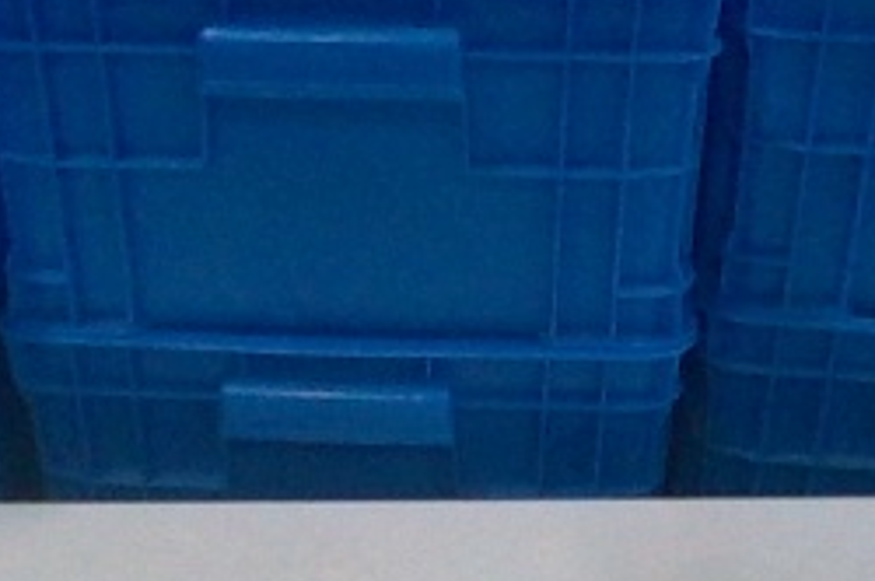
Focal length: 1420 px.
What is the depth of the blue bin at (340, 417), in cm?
65.6
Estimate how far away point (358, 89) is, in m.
0.55
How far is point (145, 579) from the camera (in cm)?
55.9
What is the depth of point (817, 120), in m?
0.61
